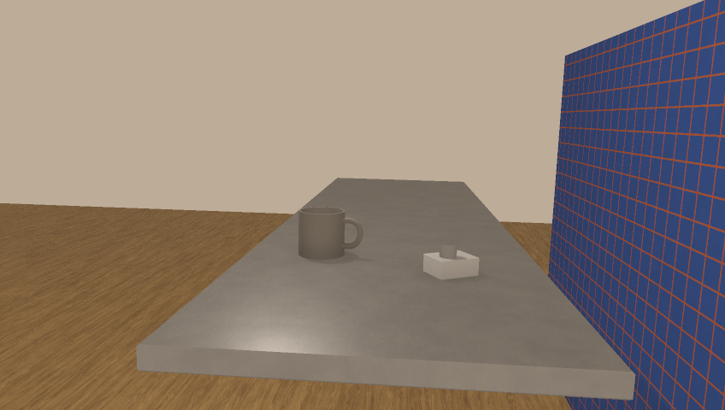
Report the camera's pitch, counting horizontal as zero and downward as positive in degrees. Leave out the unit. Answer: 9
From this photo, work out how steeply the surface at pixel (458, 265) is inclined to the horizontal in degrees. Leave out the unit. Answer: 89
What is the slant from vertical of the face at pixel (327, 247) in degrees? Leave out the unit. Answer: 0
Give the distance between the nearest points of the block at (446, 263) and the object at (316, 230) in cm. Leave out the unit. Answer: 12.1
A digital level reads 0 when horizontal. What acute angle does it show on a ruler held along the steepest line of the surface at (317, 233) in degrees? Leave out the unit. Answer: 90
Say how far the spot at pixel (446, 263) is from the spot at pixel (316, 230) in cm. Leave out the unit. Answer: 23.1
